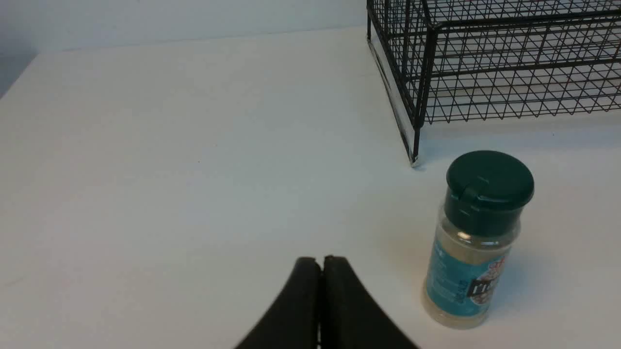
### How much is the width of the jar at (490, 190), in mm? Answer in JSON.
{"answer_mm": 35}

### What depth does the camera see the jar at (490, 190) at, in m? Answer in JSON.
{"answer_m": 0.194}

